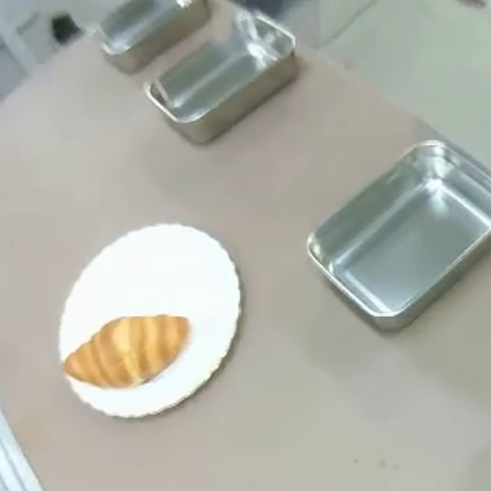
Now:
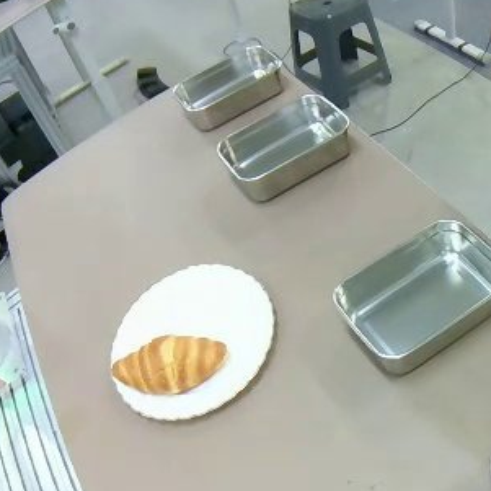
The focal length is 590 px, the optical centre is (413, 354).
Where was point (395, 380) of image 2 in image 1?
[390, 337]
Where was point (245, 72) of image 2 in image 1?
[168, 2]
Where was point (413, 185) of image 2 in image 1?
[377, 105]
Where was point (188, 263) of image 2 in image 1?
[130, 227]
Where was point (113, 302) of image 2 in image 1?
[53, 284]
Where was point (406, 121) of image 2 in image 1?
[343, 33]
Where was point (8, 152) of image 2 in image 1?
out of view
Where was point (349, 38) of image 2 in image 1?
out of view
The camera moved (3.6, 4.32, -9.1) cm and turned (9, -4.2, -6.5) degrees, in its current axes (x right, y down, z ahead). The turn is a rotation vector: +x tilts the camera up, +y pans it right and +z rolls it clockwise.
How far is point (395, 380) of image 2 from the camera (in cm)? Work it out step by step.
In image 1: (390, 337)
Lens distortion: small
Without the rotation = (390, 337) rotated by (-9, 4.2, 6.5) degrees = (430, 430)
Parallax in y = 430 − 380 = 50 px
Pixels from centre = 430 − 354 = 76 px
Depth = (focal length × move down − pixels from centre × move ahead) ÷ parallax = (590 × 4.32 − 76 × (-9.1)) ÷ 50 = (2548.8 − (-691.6)) ÷ 50 = 3240.4 ÷ 50 = 64.8 cm
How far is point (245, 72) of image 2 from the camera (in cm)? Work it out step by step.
In image 1: (168, 2)
Lens distortion: too large to triangulate
Depth ≈ 99.3 cm
